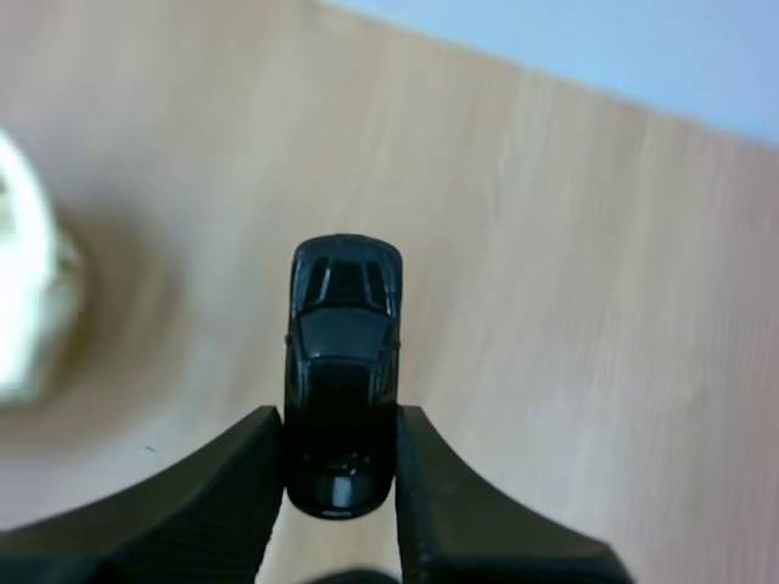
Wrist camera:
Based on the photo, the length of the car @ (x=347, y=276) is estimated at 2.7 inches.
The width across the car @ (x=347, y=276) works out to 1.0 inches.
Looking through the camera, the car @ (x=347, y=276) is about 4.4 inches away.
